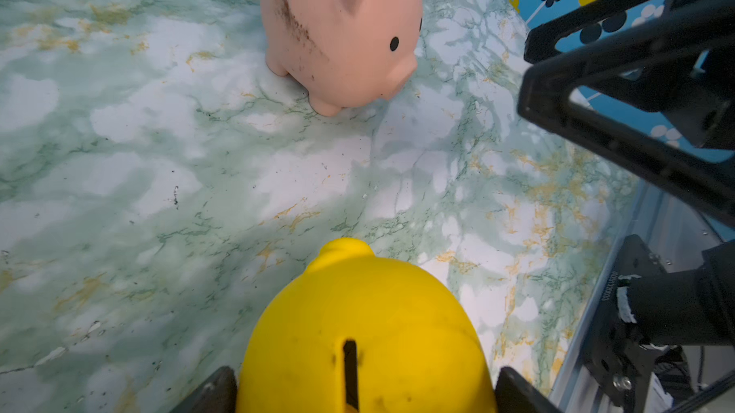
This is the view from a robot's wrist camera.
[request] In end-effector terms, how much left/right and up/down until the tool tip points at the pale pink piggy bank?
(a) left by 1.0 centimeters, down by 10.7 centimeters
(b) left by 1.0 centimeters, up by 10.7 centimeters
[reply] b
[request] Advance the TCP 5 centimeters along its approach direction: would it remain short of the pale pink piggy bank?
(a) Yes
(b) No
[reply] a
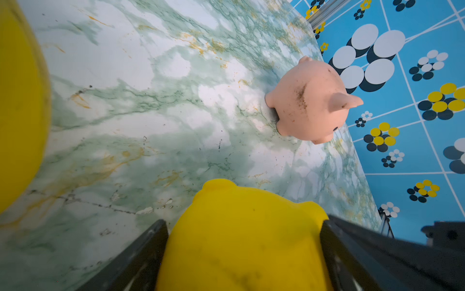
[request] In end-effector terms, how much left/right and up/down until the tool tip points at the pale pink piggy bank @ (312, 102)?
(a) right by 9.6 centimeters, down by 2.9 centimeters
(b) left by 9.6 centimeters, up by 2.9 centimeters
(c) left by 9.6 centimeters, down by 2.9 centimeters
(d) right by 9.6 centimeters, up by 2.9 centimeters
[reply] d
[request] Advance the TCP 8.3 centimeters along its approach direction: would it remain short of the pale pink piggy bank @ (312, 102)?
(a) No
(b) Yes
[reply] b
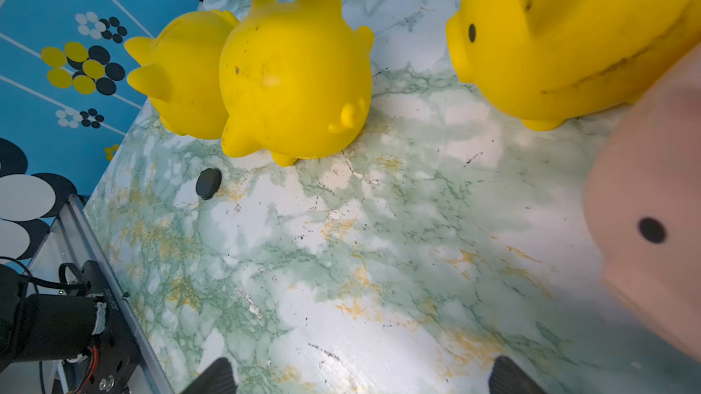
[request] In end-effector terms, how much left/right and up/down until the tool tip points at the pink piggy bank?
(a) left by 8.9 centimeters, up by 5.7 centimeters
(b) right by 8.9 centimeters, up by 5.7 centimeters
(c) left by 8.9 centimeters, down by 5.7 centimeters
(d) right by 8.9 centimeters, down by 5.7 centimeters
[reply] b
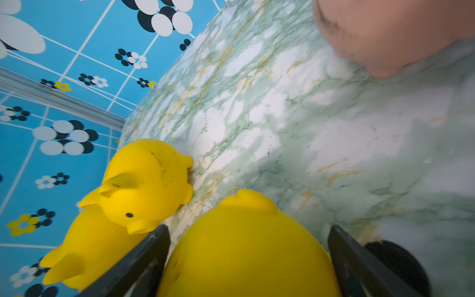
[request] In end-effector terms, how much left/right and up/down until the tool tip points at the pale pink piggy bank @ (381, 33)?
(a) left by 8.8 centimeters, up by 9.7 centimeters
(b) left by 8.8 centimeters, down by 9.7 centimeters
(c) right by 8.8 centimeters, up by 9.7 centimeters
(d) right by 8.8 centimeters, down by 9.7 centimeters
[reply] c
